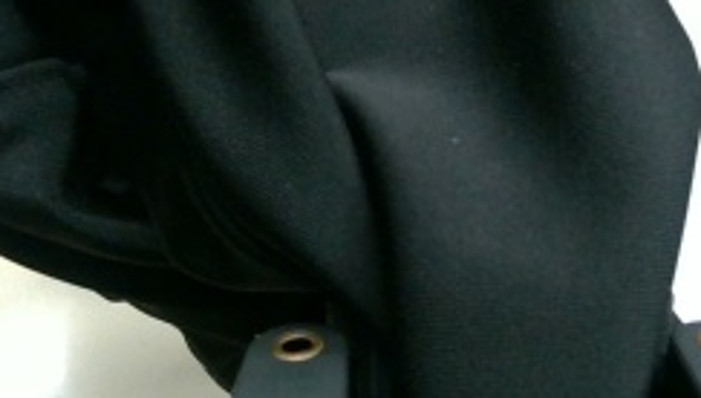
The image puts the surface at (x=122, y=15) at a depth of 87 millimeters.
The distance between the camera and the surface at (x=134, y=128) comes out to 95 millimeters.
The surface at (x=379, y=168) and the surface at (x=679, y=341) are 40 millimeters apart.
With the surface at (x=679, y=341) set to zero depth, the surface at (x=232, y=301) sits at 31 millimeters.
